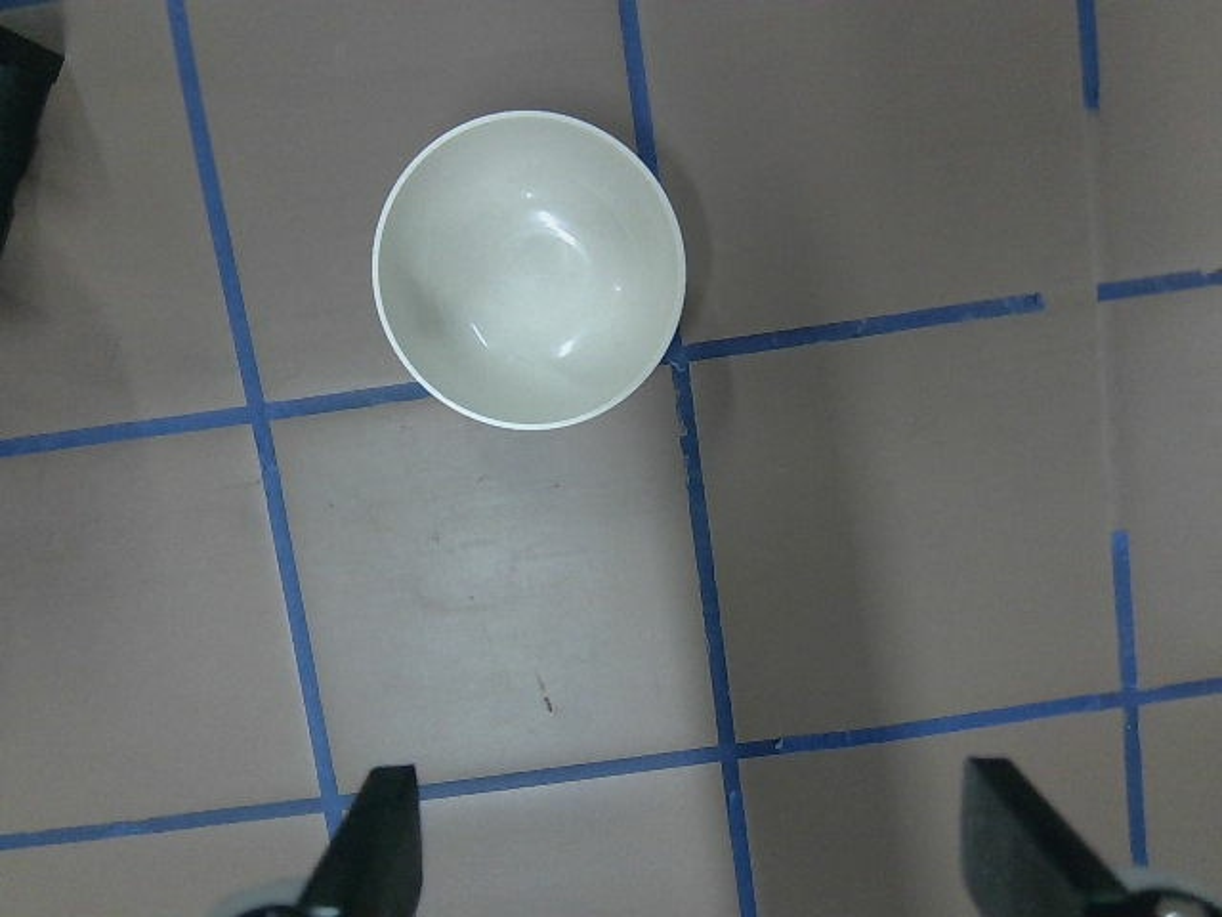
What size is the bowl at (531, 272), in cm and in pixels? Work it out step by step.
Actual span ≈ 15.8 cm
Edges: (528, 111), (528, 428)
Span in pixels = 428 - 111 = 317 px
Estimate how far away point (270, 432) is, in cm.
50.6
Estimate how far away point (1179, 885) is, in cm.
54.2
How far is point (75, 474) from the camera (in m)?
0.51
